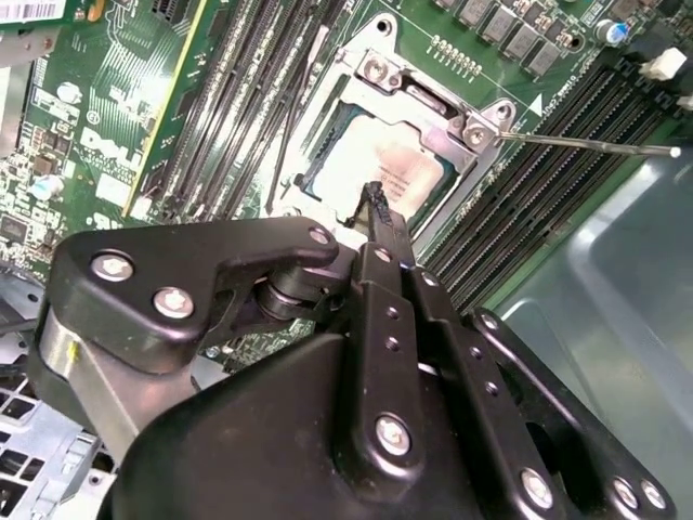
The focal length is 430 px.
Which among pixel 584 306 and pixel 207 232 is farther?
pixel 584 306

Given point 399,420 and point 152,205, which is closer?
point 399,420

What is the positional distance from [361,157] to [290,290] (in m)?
0.080

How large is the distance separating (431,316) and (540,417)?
35mm

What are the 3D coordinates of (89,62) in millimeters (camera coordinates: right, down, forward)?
(-98, -74, 162)

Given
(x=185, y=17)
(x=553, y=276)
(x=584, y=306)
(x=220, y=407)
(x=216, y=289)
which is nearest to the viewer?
(x=220, y=407)

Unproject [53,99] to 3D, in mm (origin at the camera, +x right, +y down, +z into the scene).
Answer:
(-117, -63, 170)

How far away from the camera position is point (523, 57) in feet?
0.506

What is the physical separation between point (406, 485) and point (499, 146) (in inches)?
5.72

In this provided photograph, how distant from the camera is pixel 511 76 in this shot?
161mm

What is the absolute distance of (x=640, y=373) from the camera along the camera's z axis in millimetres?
141

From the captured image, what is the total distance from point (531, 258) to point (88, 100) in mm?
203

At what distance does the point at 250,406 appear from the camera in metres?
0.067

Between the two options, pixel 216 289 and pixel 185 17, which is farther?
pixel 185 17

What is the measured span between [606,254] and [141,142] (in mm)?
201

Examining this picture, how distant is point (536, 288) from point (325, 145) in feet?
0.390

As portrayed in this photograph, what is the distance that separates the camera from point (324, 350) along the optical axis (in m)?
0.087

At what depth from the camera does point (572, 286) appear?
0.607ft

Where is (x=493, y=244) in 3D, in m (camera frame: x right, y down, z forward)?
(0.068, -0.006, 0.197)

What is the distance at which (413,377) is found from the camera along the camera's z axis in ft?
0.263

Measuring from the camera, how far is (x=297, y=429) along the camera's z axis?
0.221ft

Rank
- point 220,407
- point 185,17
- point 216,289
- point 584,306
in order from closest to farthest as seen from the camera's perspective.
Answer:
point 220,407
point 216,289
point 185,17
point 584,306

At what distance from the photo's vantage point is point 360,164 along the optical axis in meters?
0.173
